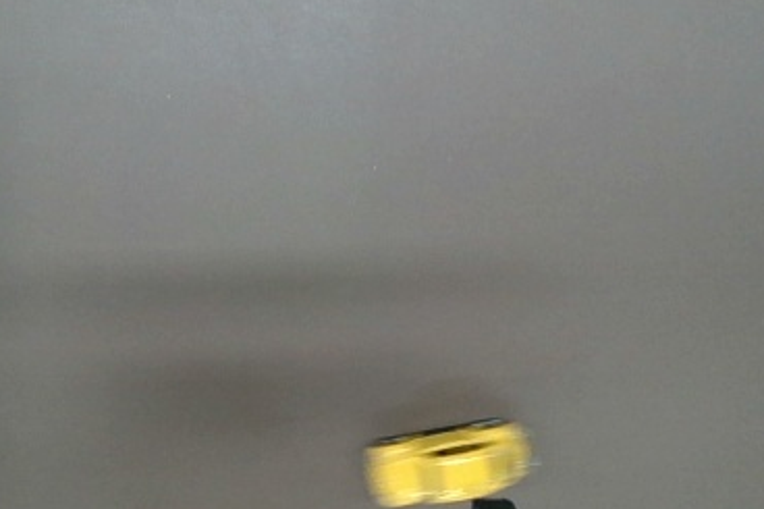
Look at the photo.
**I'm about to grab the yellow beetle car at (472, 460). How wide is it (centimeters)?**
5.0

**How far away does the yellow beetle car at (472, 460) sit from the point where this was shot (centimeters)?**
56.0

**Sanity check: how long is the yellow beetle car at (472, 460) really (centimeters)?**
11.9

